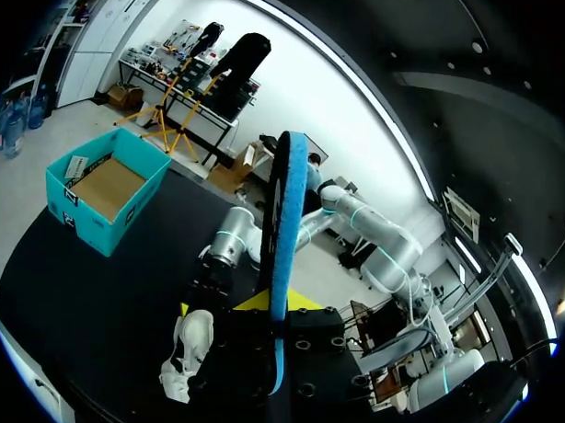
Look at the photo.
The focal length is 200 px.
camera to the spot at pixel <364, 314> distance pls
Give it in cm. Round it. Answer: 117
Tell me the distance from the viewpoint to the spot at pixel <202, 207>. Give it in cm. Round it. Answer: 83
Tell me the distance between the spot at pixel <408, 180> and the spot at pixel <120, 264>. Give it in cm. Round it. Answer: 465
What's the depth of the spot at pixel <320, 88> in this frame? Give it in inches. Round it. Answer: 102
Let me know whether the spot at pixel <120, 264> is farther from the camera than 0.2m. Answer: yep
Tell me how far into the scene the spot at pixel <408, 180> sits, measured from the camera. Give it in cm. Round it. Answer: 363
